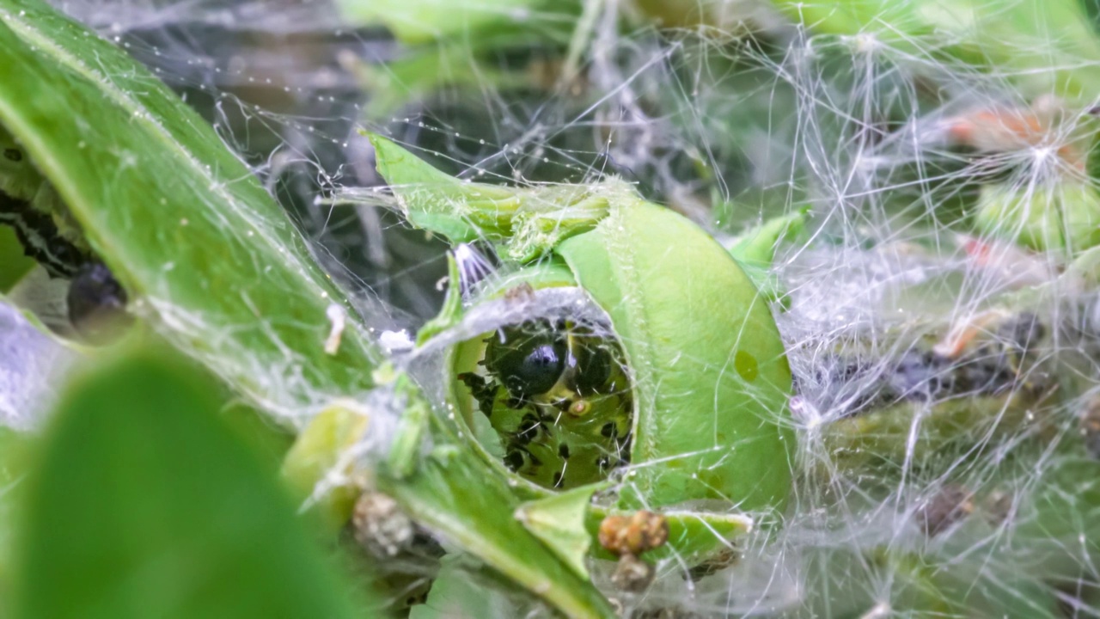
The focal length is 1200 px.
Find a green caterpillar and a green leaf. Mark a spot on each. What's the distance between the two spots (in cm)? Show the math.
Green caterpillar: at (554, 401), depth ≈ 3.9 cm
Green leaf: at (691, 360), depth ≈ 3.7 cm
Gap in the image plane ≈ 0.4 cm
Depth gap = 3.9 − 3.7 = 0.2 cm
Distance = √(gap in the image plane² + depth gap²) = √(0.4² + 0.2²) = 0.4 cm
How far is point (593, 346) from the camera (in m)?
0.04
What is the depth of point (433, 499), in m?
0.03
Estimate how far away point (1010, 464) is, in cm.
5.0
